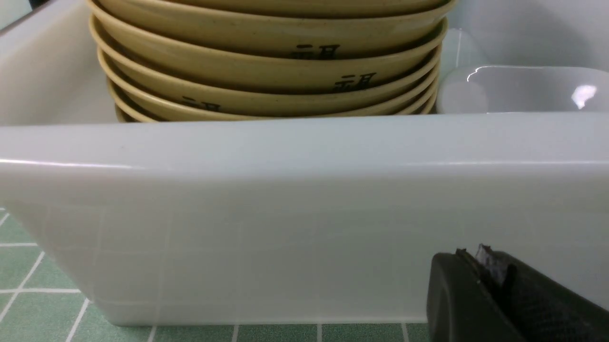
Prompt: In three-dimensional space, how far apart are the spot at pixel (175, 37) and the spot at pixel (429, 213)? Round it.
Response: ~0.14 metres

Prompt: In three-dimensional space, how far apart are the spot at pixel (227, 222) and the spot at pixel (149, 189)? Round it.
Response: ~0.03 metres

Prompt: In three-dimensional space, how far apart are the spot at pixel (103, 271) and the spot at pixel (460, 190)? Round it.
Response: ~0.15 metres

Prompt: How much distance separates the camera from the spot at pixel (460, 190)? Round it.
Response: ~0.14 metres

Prompt: Checking: how far is the spot at pixel (175, 37) from my camera right now? Round it.
Response: ~0.20 metres

Prompt: does the spot at pixel (103, 271) sit closer to the lens than the spot at pixel (149, 189) does
(Y/N)
Response: N

Prompt: depth of the spot at pixel (429, 213)
Round it.
Response: ~0.15 metres

